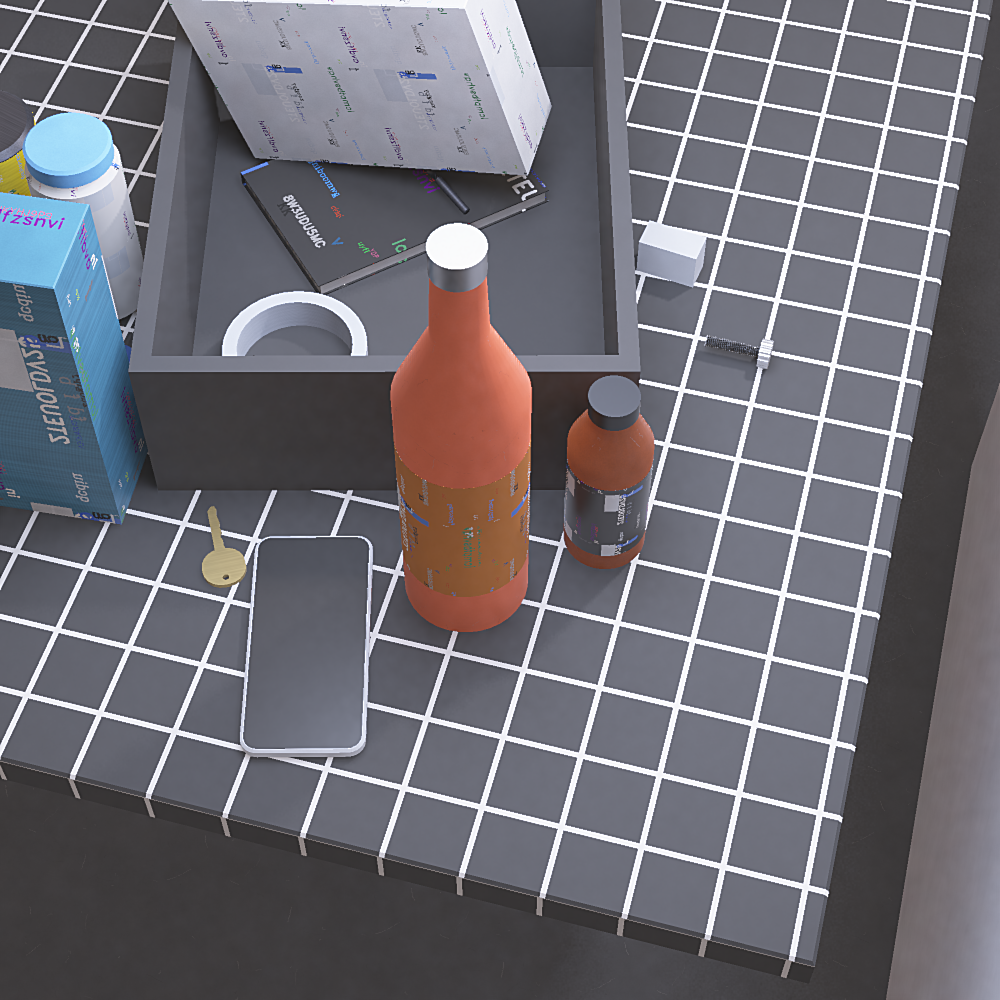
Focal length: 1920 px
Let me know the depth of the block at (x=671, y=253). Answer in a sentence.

The estimated depth of the block at (x=671, y=253) from the camera is 4.3 ft.

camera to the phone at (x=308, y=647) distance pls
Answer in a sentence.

The range from the camera to the phone at (x=308, y=647) is 3.8 ft.

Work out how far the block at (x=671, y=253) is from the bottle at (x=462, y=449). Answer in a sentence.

distance from the block at (x=671, y=253) to the bottle at (x=462, y=449) is roughly 1.2 ft

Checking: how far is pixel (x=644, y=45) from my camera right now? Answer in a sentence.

From the viewpoint of this photo, pixel (x=644, y=45) is 4.8 ft away.

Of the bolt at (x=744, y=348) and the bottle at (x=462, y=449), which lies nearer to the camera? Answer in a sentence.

Weighing the bolt at (x=744, y=348) against the bottle at (x=462, y=449) for camera distance, the nearer is the bottle.

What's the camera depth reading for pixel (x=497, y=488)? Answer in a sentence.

Judging by eye, pixel (x=497, y=488) is 3.4 ft from the camera.

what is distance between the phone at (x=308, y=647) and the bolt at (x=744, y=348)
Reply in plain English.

Straight-line distance, the phone at (x=308, y=647) to the bolt at (x=744, y=348): 1.2 ft.

